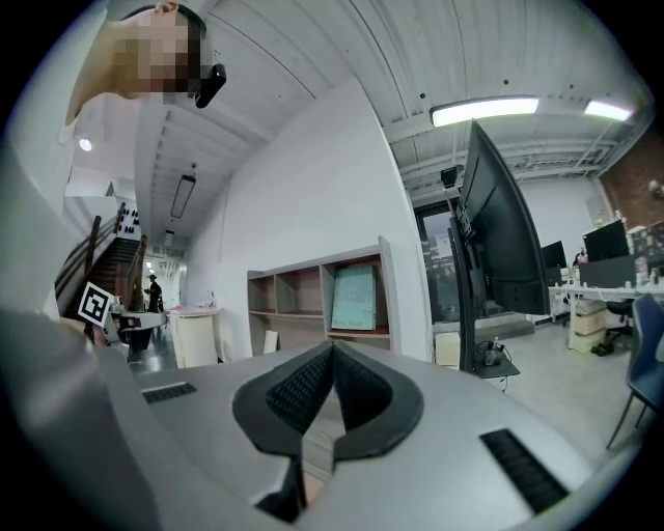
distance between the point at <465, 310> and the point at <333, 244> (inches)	31.8
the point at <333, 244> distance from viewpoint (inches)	29.8
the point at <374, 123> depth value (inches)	27.3
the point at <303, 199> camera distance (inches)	35.6
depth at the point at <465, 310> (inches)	27.1
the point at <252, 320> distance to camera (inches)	36.0
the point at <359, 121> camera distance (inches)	29.3
